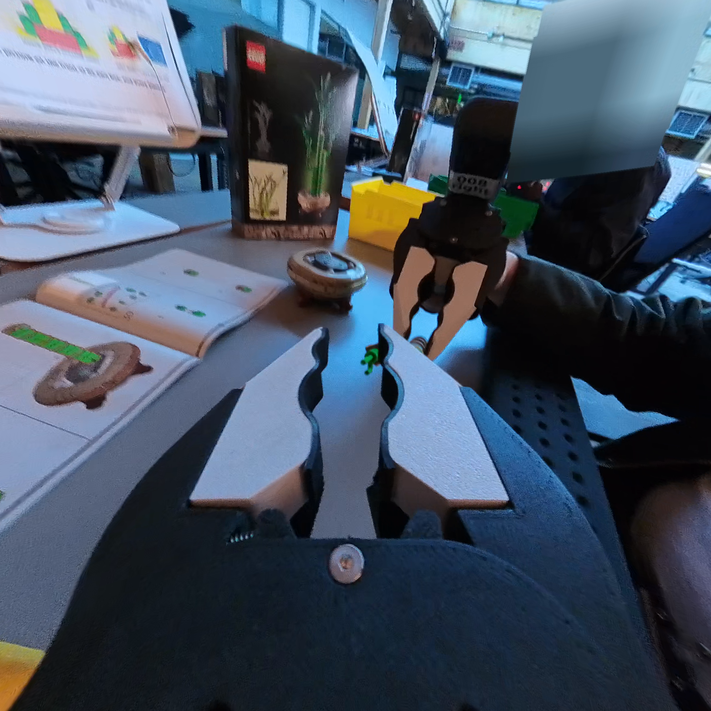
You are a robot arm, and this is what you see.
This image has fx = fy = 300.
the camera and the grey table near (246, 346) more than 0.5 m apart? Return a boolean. False
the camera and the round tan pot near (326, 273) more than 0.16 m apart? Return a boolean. True
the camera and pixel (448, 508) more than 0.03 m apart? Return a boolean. True
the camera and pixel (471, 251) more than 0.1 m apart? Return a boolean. True
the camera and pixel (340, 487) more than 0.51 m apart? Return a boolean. False
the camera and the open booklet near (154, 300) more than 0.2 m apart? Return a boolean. True
